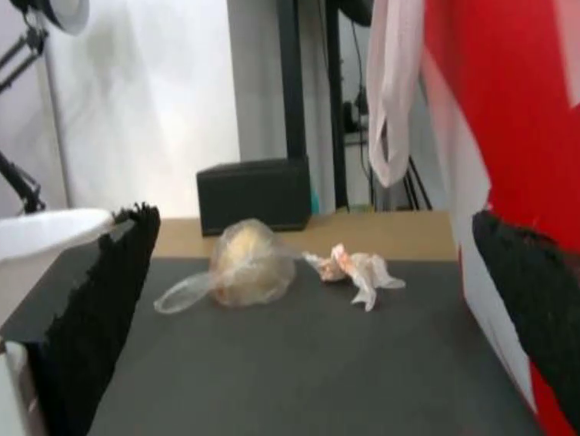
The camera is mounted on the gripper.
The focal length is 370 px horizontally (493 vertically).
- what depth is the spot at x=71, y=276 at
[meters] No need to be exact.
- Approximately 0.08 meters
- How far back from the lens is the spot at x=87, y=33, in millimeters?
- Approximately 948 millimeters
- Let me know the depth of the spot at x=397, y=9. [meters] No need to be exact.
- Approximately 0.19 meters
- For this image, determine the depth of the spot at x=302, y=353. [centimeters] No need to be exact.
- Approximately 33 centimeters
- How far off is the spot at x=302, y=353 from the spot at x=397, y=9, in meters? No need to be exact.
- Approximately 0.22 meters
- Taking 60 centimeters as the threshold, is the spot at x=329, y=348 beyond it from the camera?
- No
